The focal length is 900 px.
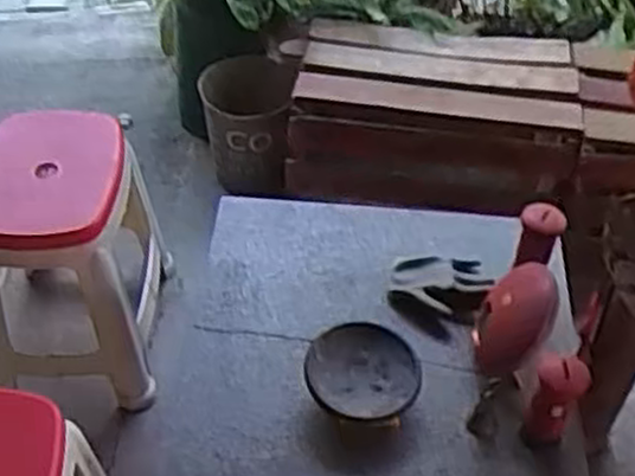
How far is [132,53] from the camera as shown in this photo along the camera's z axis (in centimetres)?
219.9

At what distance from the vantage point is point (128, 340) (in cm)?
154.6

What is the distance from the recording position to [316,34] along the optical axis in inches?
74.14

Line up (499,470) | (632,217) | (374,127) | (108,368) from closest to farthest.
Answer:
(632,217), (499,470), (108,368), (374,127)

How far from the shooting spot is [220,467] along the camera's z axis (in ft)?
3.97

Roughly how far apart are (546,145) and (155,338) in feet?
2.76

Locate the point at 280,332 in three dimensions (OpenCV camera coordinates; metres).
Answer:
(-0.056, 0.141, 1.351)

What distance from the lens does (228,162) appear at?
1.92 metres

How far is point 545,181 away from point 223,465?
90.9 cm

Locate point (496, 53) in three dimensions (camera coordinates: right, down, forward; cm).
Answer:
(36.6, -37.6, 186.0)

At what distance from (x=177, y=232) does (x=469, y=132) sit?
0.62 metres

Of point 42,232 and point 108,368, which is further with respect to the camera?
point 108,368

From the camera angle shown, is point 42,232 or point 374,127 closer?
point 42,232

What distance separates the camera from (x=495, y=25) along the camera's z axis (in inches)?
82.78

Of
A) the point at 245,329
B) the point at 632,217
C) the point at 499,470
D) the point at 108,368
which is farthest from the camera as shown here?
the point at 108,368

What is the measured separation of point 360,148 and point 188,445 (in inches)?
29.86

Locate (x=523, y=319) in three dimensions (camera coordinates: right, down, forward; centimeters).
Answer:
(28.3, 11.2, 126.1)

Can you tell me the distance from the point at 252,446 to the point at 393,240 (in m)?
0.43

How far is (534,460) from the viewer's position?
1.24 meters

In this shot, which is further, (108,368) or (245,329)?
(108,368)

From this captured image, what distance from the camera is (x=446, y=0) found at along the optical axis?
85.06 inches

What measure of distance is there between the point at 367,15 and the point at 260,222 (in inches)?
25.13

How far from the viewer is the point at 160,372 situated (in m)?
1.68
